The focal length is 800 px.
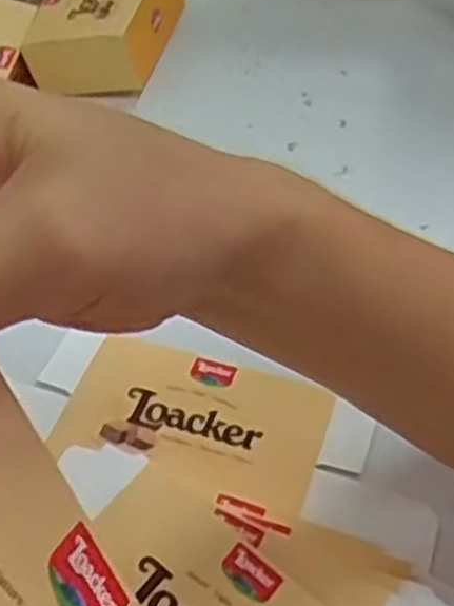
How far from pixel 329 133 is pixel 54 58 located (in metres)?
0.182

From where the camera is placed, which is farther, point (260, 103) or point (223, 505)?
point (260, 103)

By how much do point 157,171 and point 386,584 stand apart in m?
0.202

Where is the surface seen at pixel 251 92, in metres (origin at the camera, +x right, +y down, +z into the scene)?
(0.016, -0.140, 0.522)

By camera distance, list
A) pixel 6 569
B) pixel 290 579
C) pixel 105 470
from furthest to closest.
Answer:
pixel 105 470, pixel 290 579, pixel 6 569

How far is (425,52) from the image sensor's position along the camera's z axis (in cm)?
52.4

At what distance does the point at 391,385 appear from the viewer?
0.247 m

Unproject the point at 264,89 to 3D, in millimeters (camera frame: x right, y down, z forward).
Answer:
(25, -142, 522)

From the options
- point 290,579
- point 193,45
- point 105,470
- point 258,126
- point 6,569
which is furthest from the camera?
point 193,45

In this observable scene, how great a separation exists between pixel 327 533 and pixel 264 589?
4.6 cm

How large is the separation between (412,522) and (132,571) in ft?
0.379

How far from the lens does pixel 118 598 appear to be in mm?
173

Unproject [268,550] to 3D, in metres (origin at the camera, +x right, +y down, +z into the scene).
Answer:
(0.016, 0.089, 0.307)

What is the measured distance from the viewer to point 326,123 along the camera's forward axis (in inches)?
19.61

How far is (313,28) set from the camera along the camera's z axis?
21.92 inches

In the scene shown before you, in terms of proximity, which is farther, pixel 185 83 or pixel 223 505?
pixel 185 83

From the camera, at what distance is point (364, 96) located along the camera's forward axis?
0.506 meters

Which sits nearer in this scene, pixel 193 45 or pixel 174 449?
pixel 174 449

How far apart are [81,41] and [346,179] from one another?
187mm

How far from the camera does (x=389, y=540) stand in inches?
13.26

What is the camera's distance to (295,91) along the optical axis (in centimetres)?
51.8

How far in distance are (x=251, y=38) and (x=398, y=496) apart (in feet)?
1.147

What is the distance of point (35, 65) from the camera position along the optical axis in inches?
20.20
